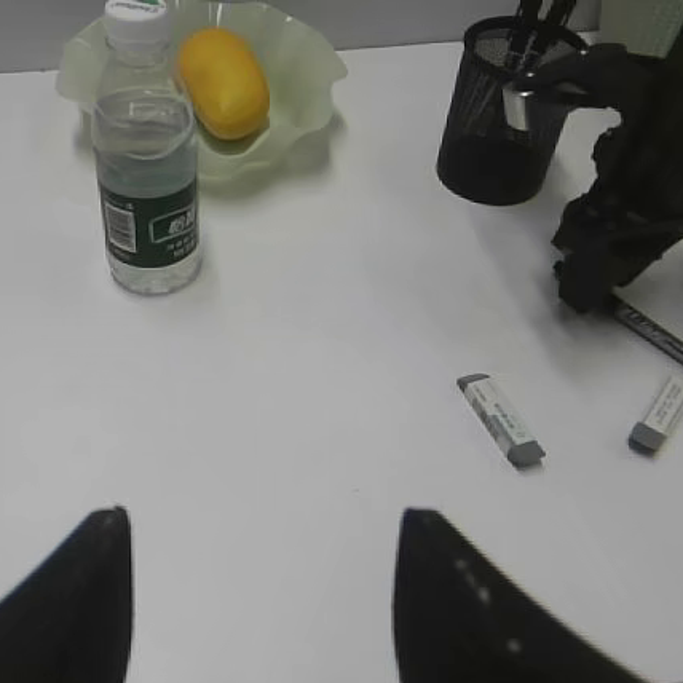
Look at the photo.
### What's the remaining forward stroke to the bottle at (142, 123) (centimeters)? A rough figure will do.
32 centimeters

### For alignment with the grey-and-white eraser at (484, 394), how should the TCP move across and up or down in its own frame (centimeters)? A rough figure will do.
13 centimeters to the right, then 10 centimeters down

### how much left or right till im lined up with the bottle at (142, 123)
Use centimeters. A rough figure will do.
6 centimeters to the left

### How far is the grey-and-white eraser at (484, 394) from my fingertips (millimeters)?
339 millimeters

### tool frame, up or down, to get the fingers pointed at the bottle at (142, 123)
up

